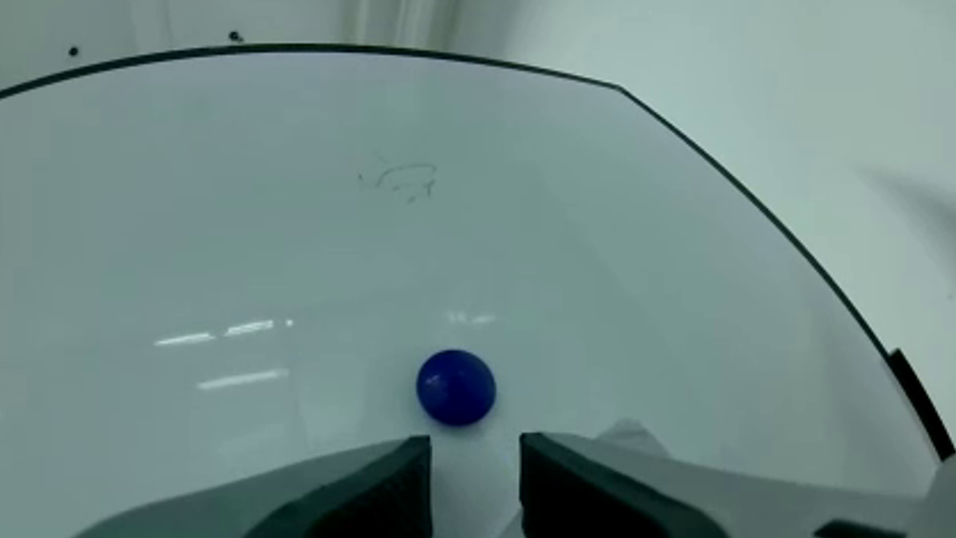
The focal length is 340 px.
true width of the magnet - 2.8 cm.
the magnet depth value - 12.0 cm.
